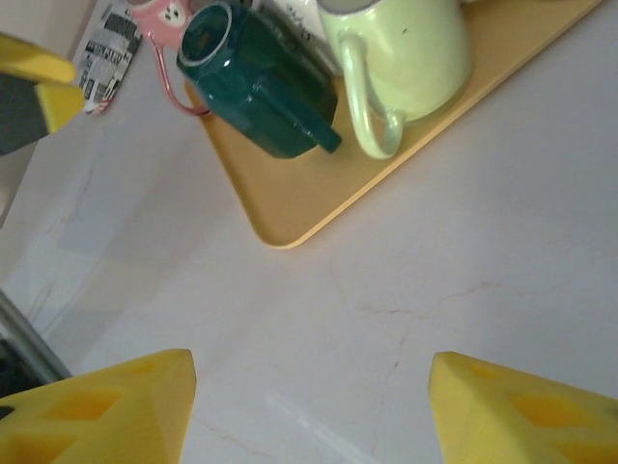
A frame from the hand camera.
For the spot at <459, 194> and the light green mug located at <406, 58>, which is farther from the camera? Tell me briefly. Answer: It would be the spot at <459, 194>.
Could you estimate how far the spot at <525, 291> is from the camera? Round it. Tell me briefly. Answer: Maybe 22 cm.
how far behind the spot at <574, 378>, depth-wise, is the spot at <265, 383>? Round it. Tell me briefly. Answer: It's 10 cm deeper.
